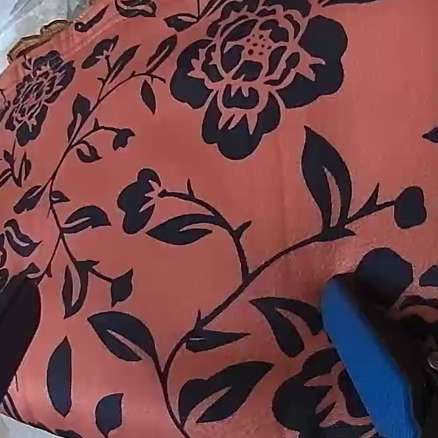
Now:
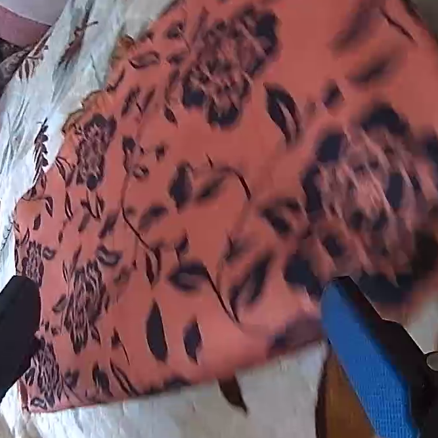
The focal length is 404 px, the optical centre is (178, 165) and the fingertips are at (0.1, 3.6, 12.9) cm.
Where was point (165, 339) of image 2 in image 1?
[71, 390]
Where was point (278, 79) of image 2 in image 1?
[327, 125]
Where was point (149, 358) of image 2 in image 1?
[44, 399]
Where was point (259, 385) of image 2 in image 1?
out of view
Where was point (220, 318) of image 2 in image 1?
[157, 409]
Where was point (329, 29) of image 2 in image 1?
[426, 94]
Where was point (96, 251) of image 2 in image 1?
[6, 224]
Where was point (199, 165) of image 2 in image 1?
[172, 186]
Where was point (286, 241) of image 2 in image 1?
[288, 359]
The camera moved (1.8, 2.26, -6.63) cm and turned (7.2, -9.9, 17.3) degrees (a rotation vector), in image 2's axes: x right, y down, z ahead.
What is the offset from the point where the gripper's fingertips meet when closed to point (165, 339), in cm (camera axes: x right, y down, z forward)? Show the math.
In image 1: (71, 390)
Lens distortion: too large to triangulate
Depth by eye: about 19.6 cm
Right of the camera: about -0.6 cm
Down from the camera: about 9.0 cm
From the fingertips = (right, down, depth) - fingertips = (-0.6, 9.0, 19.6) - (0.1, 3.6, 12.9) = (-0.7, 5.4, 6.7) cm
Would the fingertips close on that exact spot? no
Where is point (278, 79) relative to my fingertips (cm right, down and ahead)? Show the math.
In image 1: (327, 125)
Lens distortion: small
With the camera's turn undone = (327, 125) rotated by (-7.2, 9.9, -17.3) degrees = (396, 118)
Disparity in x = 396 - 278 = 118 px
Pixels from centre = 396 - 178 = 218 px
Depth = (focal length * move right - pixels from centre * move ahead) / disparity = (404 * 1.8 - 218 * (-6.63)) / 118 = (727.2 - (-1445.34)) / 118 = 2172.54 / 118 = 18.4 cm
Right of the camera: about 4.7 cm
Down from the camera: about -4.1 cm
From the fingertips = (right, down, depth) - fingertips = (4.7, -4.1, 18.4) - (0.1, 3.6, 12.9) = (4.6, -7.7, 5.5) cm
Would the fingertips close on that exact spot? no
